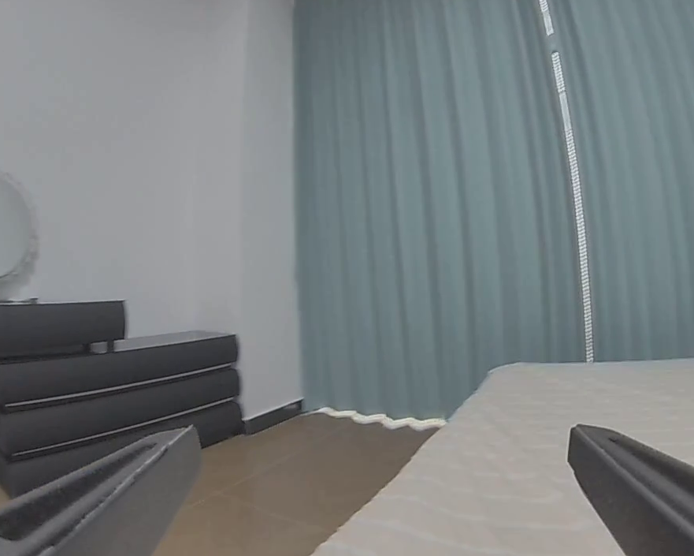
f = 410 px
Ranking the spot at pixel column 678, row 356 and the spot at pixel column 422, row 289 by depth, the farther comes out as the spot at pixel column 422, row 289.
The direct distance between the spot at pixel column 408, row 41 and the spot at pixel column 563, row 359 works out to 1.91 m.
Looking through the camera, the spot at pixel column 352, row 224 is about 2.34 m away.
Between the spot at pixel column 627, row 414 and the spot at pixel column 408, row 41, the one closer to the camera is the spot at pixel column 627, row 414.
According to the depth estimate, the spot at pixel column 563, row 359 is 1.75 m from the camera.
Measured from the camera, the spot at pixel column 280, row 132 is 2.44 m away.
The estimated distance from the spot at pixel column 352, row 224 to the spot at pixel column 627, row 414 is 1.75 m.
